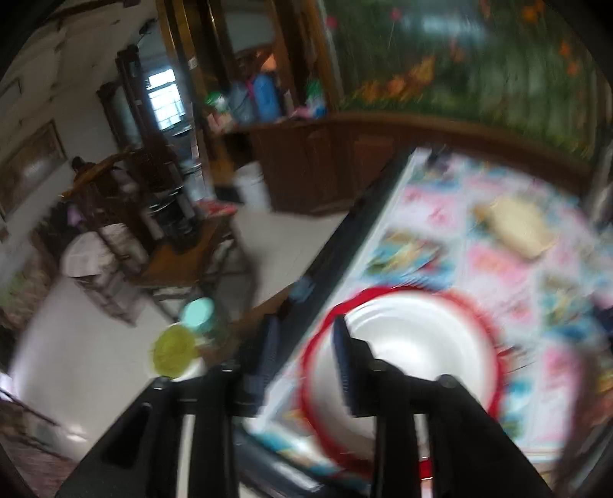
Of the round white plate at (421, 344) and the counter at (494, 261), the one nearer the lens is the round white plate.
In camera coordinates, the yellow-green tub at (174, 349) has a depth of 27.5 inches.
Measured from the camera, the teal-lidded jar at (197, 312) is 15.7 inches away.
From where the picture was taken, the surface at (399, 139) is about 45.3 inches away.
From the viewpoint of this photo, the surface at (300, 173) is 59.1 inches away.
From the viewpoint of this photo, the surface at (367, 124) is 46.8 inches away.
The 3D distance between the counter at (494, 261) and the teal-lidded jar at (197, 312) comes to 20.5 inches.
From the viewpoint of this photo, the surface at (402, 71) is 35.2 inches away.
